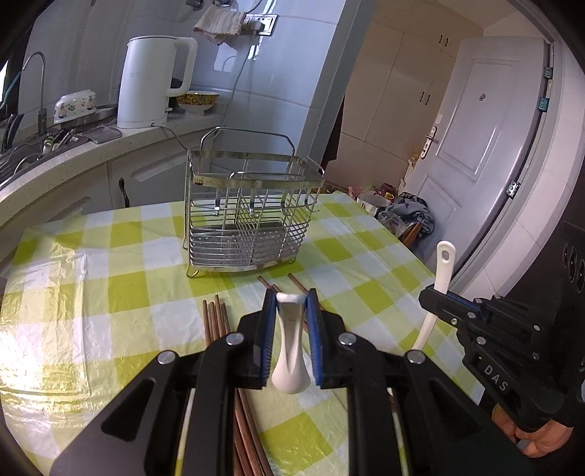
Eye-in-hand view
Q1. Can you tell how far the spot at (x=340, y=380) is from the camera?
A1. About 62 mm.

Q2. Between the white spoon at (x=290, y=348) and the spot at (x=226, y=108), which is further from where the shot was taken?
A2. I'd go with the spot at (x=226, y=108).

Q3. i need the depth for the spot at (x=138, y=222)
A3. 315 mm from the camera.

Q4. Depth of the spot at (x=315, y=236) from the viewer?
A4. About 424 mm.

Q5. How far is the spot at (x=419, y=234) from me, looking through this camera?
A5. Around 1300 mm.

